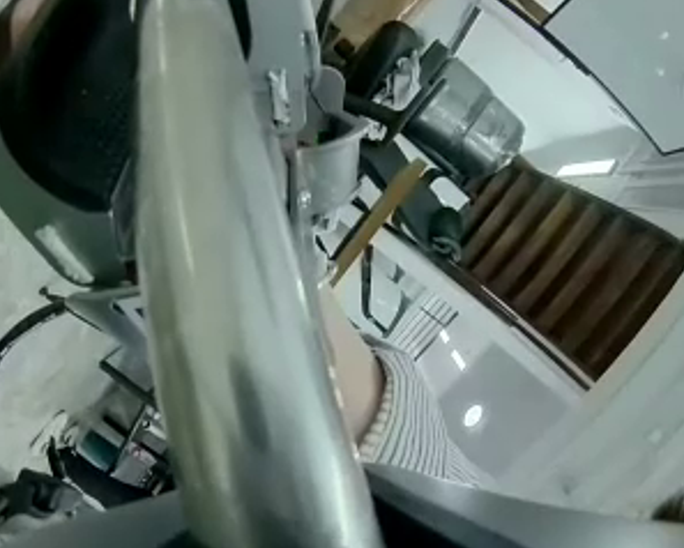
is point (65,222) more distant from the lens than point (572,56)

no

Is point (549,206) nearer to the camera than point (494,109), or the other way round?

point (494,109)

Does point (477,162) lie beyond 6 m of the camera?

no

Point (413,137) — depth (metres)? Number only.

2.69

